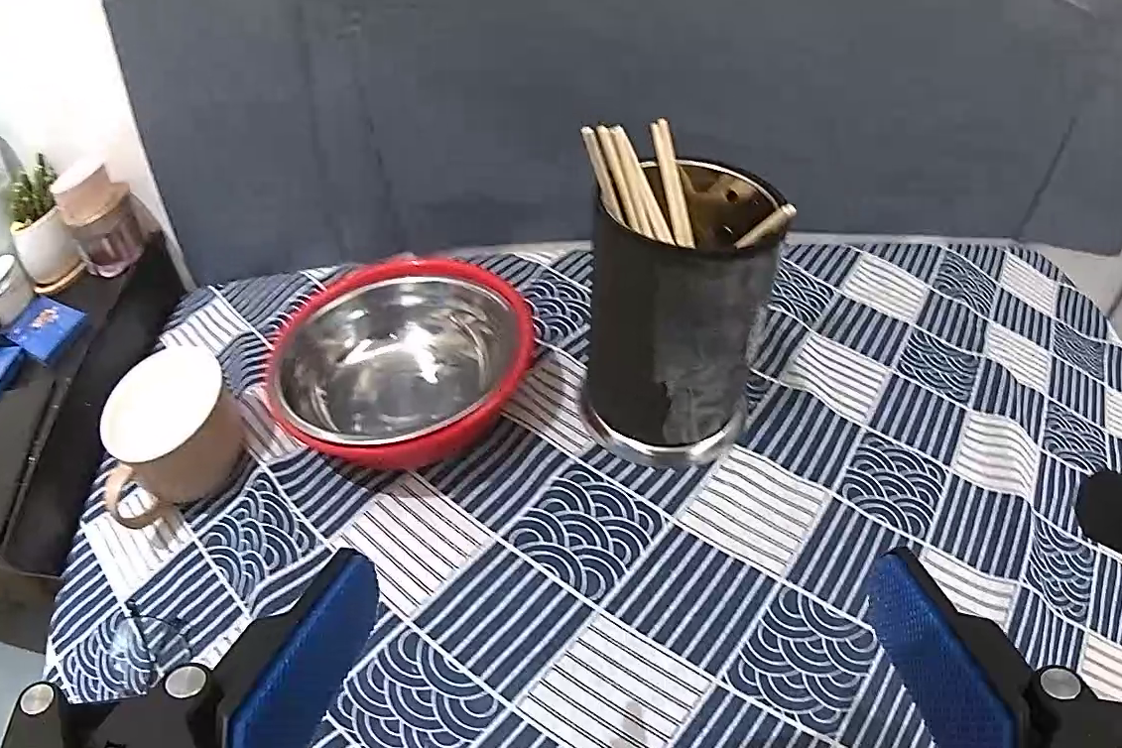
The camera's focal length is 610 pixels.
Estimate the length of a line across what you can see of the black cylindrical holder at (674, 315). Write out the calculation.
True span ≈ 19.0 cm
Edges: (669, 465), (693, 162)
Apparent span = sqrt((693 - 669)^2 + (465 - 162)^2) = 304 px
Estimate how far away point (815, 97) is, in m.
0.47
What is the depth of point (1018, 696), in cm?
6.7
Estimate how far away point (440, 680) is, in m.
0.28
